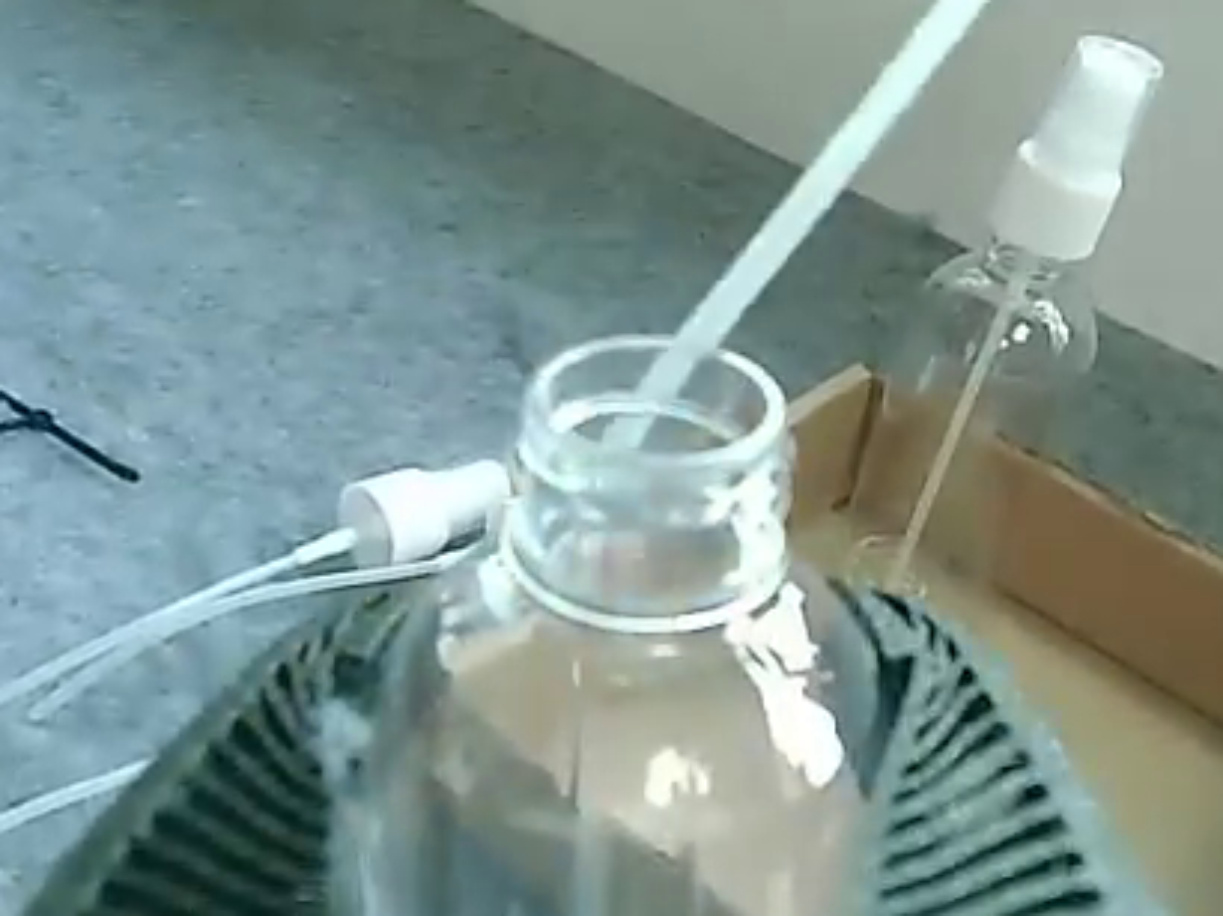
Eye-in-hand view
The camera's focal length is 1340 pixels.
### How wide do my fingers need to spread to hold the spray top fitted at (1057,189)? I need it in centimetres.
1.8 centimeters

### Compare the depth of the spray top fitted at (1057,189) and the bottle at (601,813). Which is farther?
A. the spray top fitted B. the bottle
A

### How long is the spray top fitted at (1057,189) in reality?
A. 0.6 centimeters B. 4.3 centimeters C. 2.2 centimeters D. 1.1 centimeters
B

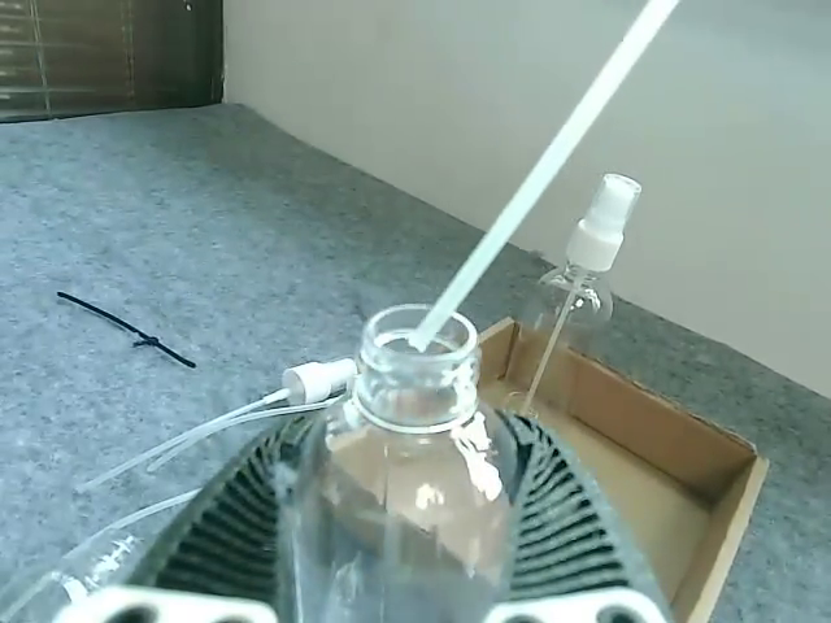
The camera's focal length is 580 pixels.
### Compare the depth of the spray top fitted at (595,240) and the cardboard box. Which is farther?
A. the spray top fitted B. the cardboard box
B

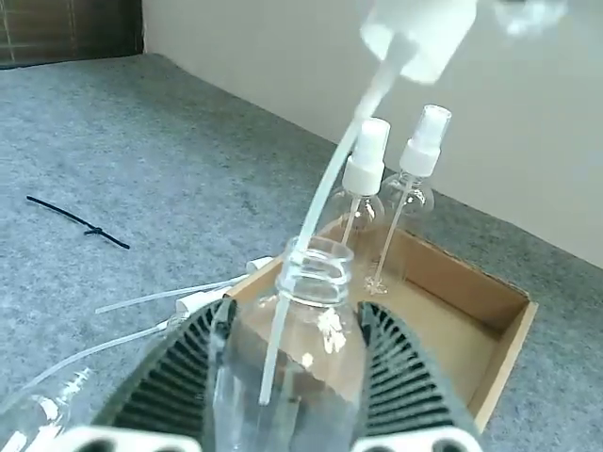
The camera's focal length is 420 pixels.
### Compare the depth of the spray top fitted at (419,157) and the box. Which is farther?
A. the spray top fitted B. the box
B

